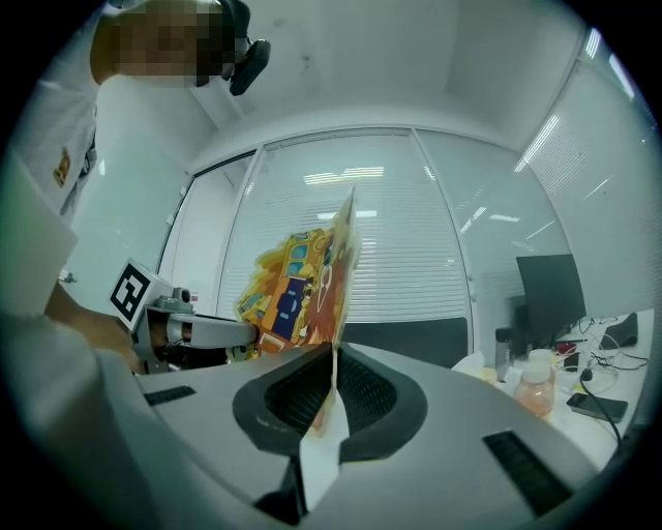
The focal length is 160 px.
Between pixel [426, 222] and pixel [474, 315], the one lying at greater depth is pixel [426, 222].
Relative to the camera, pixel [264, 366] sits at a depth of 2.5 in.
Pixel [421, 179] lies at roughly 31.4 in from the camera.
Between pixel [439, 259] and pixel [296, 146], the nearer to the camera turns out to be pixel [439, 259].
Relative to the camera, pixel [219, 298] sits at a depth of 28.7 in.
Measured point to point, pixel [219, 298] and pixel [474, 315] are 49.3 in apart.
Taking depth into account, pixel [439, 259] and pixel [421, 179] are 20.3 in apart.
